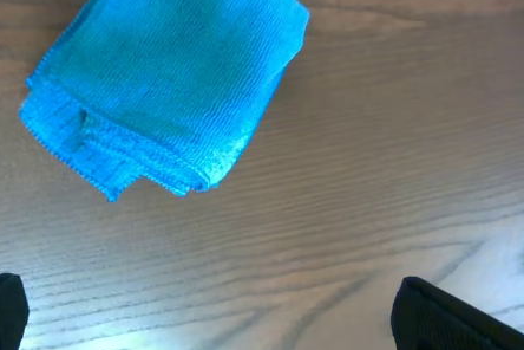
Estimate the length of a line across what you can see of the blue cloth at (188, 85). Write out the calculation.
Real span ≈ 10.7 cm
Endpoints: (86, 5), (250, 134)
Apparent span = √((250 - 86)² + (134 - 5)²) = 209 px
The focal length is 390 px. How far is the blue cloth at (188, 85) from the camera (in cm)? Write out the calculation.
Distance from the camera = focal length · real span / apparent span = 390 · 10.7 / 209 = 20.0 cm
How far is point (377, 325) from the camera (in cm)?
28.7
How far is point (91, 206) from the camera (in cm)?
23.3
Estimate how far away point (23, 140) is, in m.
0.22
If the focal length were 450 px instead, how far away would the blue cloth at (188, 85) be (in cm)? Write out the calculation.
Distance from the camera = focal length · real span / apparent span = 450 · 10.7 / 209 = 23.0 cm
